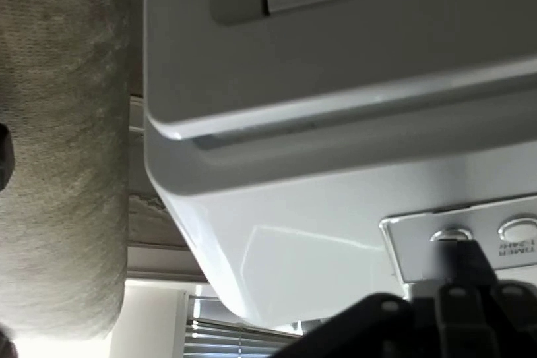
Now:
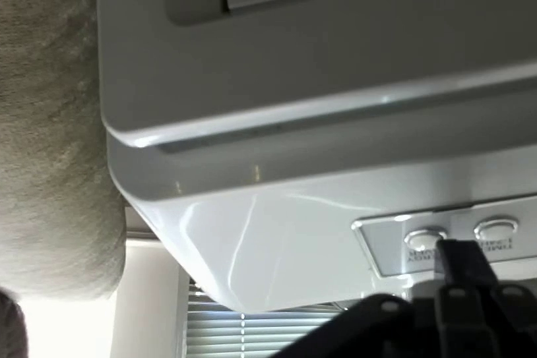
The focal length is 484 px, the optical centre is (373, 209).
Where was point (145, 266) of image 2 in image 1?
[142, 307]
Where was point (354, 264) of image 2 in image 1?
[373, 268]
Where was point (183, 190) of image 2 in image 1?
[217, 185]
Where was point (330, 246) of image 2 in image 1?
[354, 248]
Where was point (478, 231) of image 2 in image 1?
[502, 231]
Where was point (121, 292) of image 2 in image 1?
[116, 334]
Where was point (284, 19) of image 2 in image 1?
[321, 20]
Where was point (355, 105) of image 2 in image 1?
[390, 97]
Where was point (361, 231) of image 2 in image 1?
[387, 230]
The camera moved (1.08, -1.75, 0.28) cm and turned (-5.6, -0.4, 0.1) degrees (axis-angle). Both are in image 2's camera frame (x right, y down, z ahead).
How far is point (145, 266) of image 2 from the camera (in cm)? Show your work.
Match in image 1: (142, 307)
Lens distortion: small
Without the rotation = (142, 307) rotated by (5.6, 0.4, -0.1) degrees = (150, 259)
Disparity in y = 259 - 266 = -7 px, too small to triangulate
Depth ~ 110.7 cm
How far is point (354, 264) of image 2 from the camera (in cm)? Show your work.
Match in image 1: (373, 268)
Lens distortion: small
Without the rotation = (373, 268) rotated by (5.6, 0.4, -0.1) degrees = (376, 220)
Disparity in y = 220 - 264 = -44 px
Pixels from centre = 220 - 209 = 11 px
Depth = (focal length * move down - pixels from centre * move ahead) / disparity = (484 * (-1.75) - 11 * 0.28) / (-44) = (-847 - 3.08) / (-44) = -850.08 / (-44) = 19.3 cm
